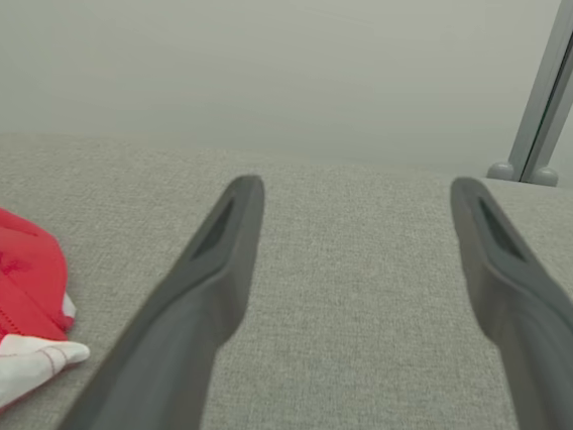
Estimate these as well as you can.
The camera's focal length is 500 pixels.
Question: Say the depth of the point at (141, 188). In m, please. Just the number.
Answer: 0.388

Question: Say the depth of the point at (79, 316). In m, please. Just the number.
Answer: 0.280

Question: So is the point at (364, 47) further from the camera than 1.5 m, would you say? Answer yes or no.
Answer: No

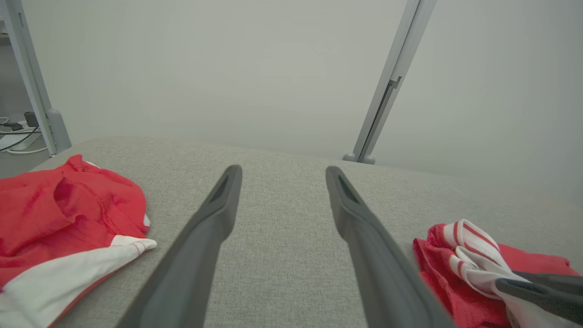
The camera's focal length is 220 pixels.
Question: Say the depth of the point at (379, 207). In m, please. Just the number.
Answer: 0.316

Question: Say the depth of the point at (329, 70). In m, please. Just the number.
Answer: 0.614

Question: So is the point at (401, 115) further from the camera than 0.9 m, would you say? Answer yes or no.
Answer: No

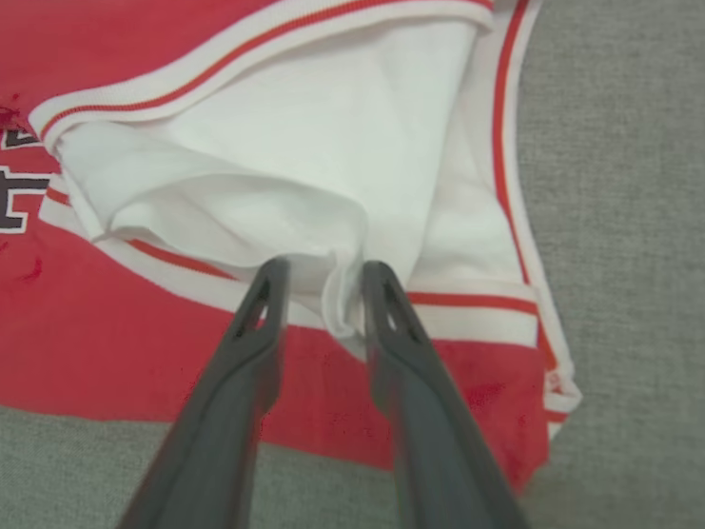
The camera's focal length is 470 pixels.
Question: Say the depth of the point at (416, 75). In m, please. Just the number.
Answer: 0.125

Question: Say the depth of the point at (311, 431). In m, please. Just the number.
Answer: 0.133

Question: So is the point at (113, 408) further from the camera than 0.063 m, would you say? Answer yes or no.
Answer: Yes

